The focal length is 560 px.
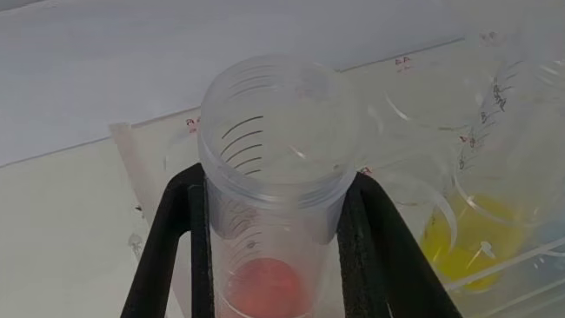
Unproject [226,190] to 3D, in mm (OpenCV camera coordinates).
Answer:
(-11, 6, 109)

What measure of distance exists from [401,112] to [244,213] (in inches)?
7.18

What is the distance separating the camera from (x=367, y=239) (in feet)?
0.343

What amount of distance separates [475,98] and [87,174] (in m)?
0.191

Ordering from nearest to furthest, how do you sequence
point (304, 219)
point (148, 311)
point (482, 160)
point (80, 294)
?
point (148, 311)
point (304, 219)
point (482, 160)
point (80, 294)

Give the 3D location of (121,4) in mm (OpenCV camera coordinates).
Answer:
(-91, -86, 312)

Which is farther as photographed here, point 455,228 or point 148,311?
point 455,228

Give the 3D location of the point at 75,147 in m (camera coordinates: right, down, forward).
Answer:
(-0.095, -0.005, 0.248)

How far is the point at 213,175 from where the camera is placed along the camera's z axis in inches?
4.27

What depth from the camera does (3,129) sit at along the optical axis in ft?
0.814

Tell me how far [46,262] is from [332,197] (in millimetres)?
147

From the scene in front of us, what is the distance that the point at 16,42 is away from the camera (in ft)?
0.933

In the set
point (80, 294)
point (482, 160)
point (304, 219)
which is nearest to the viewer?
point (304, 219)

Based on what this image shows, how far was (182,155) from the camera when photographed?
0.251 meters

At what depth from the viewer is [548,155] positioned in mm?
149

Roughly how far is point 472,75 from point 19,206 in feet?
0.752

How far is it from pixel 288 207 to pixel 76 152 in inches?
6.61

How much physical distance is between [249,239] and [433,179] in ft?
0.509

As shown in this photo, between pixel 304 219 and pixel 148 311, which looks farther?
pixel 304 219

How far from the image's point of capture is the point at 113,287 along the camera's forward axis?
20.7 centimetres

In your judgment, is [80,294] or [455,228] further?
[80,294]

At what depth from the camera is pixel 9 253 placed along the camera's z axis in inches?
8.32

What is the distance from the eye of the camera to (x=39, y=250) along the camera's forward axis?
0.214 metres
